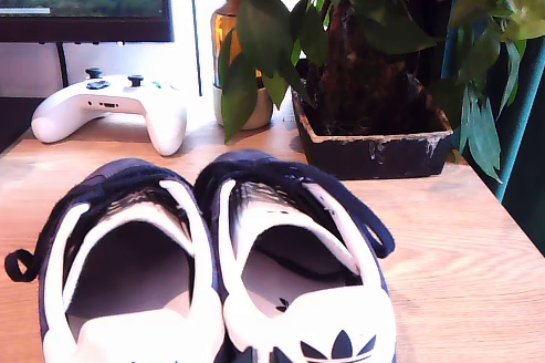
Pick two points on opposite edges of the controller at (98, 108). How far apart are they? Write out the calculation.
Real span ≈ 14.9 cm
Edges: (42, 102), (187, 118)
Span in the image = √((187 − 42)² + (118 − 102)²) = 146 px
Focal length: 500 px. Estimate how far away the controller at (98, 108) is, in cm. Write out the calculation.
Distance from the camera = focal length × real span ÷ span in the image = 500 × 14.9 ÷ 146 = 51.0 cm
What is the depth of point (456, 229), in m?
0.388
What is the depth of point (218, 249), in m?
0.245
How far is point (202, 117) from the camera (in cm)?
57.5
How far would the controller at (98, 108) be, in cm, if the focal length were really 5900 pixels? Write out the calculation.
Distance from the camera = focal length × real span ÷ span in the image = 5900 × 14.9 ÷ 146 = 602.1 cm
